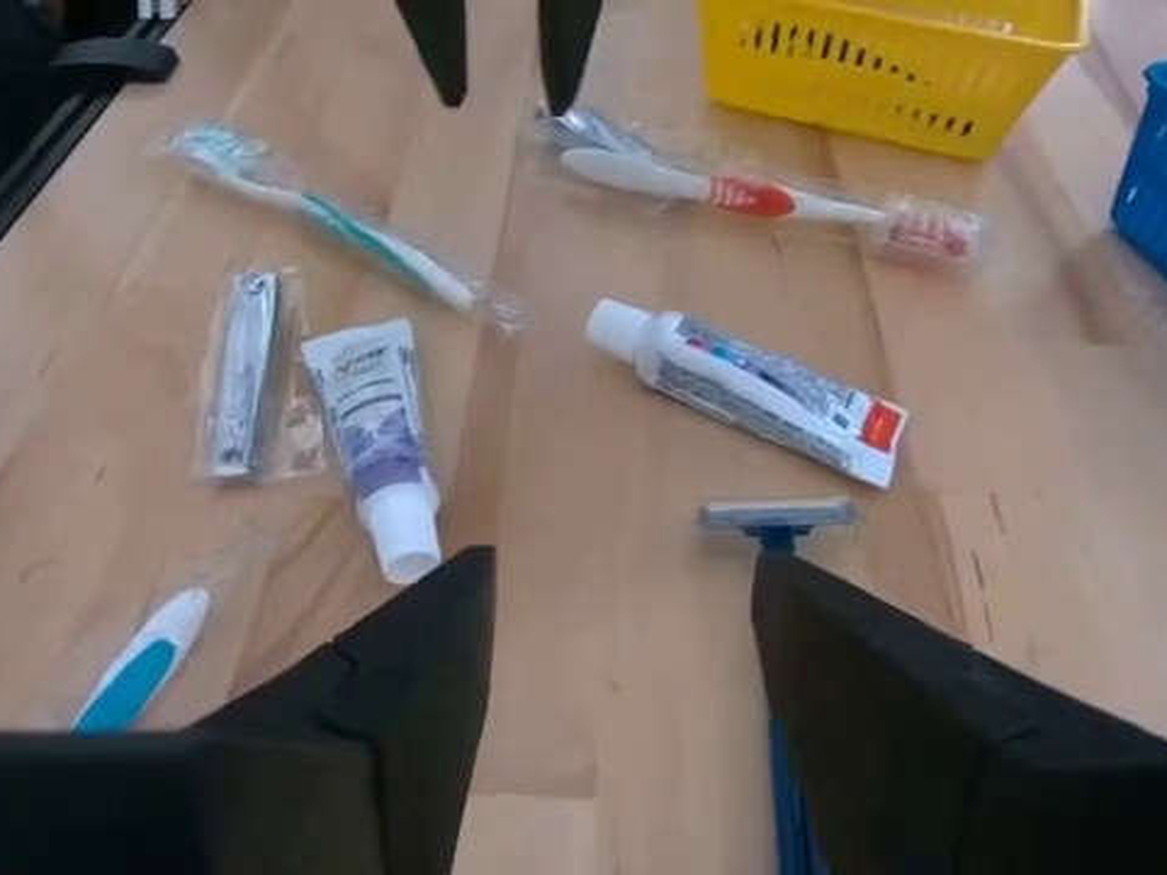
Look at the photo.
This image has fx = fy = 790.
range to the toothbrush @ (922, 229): 28.8 cm
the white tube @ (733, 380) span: 10.2 cm
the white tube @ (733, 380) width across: 2.4 cm
